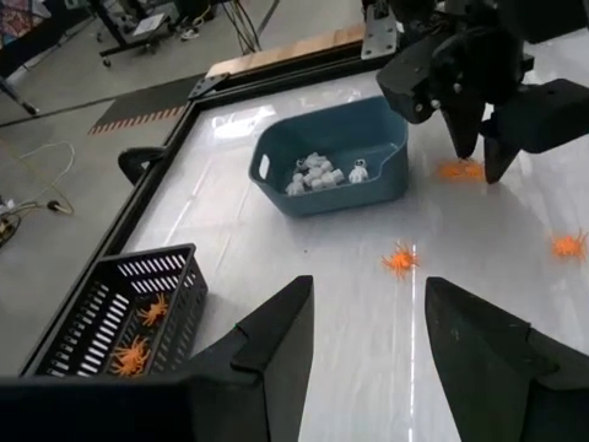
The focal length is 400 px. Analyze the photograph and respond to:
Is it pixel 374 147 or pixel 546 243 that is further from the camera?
pixel 374 147

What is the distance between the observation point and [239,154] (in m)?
0.535

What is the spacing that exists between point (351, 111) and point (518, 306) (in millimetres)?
247

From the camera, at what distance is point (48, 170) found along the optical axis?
9.718 ft

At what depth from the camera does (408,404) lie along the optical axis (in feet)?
0.820

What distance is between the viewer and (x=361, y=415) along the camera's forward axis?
257 millimetres

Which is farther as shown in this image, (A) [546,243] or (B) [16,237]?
(B) [16,237]

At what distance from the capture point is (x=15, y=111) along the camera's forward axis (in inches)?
165.62

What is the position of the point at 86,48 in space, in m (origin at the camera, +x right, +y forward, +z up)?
(-2.415, 4.897, 2.017)

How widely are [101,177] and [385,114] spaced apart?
253.9 centimetres

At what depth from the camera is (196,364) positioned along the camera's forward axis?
62 mm

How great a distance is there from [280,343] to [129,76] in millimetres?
4142

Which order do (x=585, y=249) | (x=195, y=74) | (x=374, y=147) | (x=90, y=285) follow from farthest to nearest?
(x=195, y=74) → (x=374, y=147) → (x=90, y=285) → (x=585, y=249)

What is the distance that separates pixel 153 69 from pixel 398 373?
151.77 inches

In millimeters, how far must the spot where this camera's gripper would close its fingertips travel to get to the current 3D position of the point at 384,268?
227

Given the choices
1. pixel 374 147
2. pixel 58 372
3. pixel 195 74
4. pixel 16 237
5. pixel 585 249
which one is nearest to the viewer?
pixel 585 249

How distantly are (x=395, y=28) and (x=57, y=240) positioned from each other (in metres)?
2.258

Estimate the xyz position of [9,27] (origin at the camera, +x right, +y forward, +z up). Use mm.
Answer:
(-3191, 4808, 2176)

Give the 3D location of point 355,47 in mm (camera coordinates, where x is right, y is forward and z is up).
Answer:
(93, 596, 263)

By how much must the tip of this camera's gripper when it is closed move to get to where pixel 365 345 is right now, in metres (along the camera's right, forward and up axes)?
(0.031, 0.181, -0.072)

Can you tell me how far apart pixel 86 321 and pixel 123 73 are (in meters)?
4.025

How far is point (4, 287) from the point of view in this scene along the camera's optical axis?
2.150m

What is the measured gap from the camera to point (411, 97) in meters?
0.260

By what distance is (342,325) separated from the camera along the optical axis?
0.307m

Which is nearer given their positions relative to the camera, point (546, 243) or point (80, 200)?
point (546, 243)

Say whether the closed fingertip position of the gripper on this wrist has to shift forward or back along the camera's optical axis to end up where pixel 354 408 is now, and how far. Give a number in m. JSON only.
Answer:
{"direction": "forward", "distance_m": 0.154}

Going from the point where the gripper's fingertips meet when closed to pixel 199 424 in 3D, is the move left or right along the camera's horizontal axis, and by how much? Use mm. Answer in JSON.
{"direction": "left", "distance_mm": 30}
